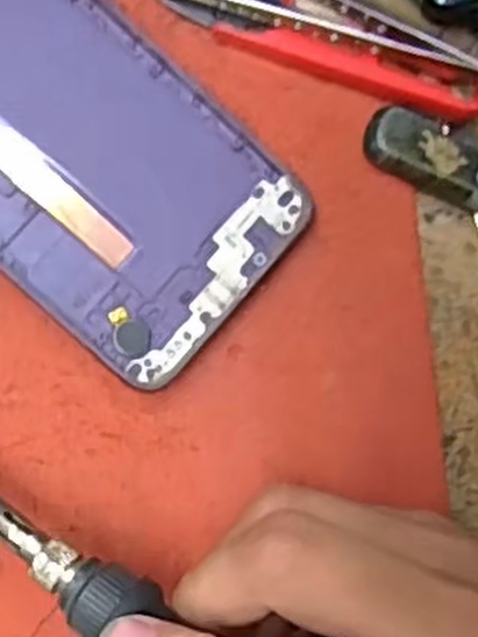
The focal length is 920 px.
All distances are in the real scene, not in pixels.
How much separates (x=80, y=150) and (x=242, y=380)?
78 mm

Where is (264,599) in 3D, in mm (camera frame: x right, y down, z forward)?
(6, 62, 198)

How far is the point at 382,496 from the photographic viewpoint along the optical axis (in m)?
0.265

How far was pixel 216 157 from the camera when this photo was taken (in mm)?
267

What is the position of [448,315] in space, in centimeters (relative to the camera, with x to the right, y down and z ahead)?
(6.3, 0.0, 28.6)

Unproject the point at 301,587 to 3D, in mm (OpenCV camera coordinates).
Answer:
(14, 58, 196)

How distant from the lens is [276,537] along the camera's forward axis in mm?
197

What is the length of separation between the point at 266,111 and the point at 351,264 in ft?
0.166

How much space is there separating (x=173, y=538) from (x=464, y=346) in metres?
0.106

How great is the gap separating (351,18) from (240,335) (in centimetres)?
9.4

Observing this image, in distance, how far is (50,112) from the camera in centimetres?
26.0

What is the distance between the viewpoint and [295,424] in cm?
26.4

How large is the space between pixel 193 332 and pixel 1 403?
5.7cm

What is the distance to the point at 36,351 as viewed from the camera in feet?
0.833

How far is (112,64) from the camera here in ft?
0.865

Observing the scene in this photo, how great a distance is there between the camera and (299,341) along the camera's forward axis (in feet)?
0.882

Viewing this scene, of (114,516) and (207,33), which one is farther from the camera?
(207,33)

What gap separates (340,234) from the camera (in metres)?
0.277

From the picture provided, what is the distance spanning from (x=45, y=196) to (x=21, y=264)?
21 millimetres
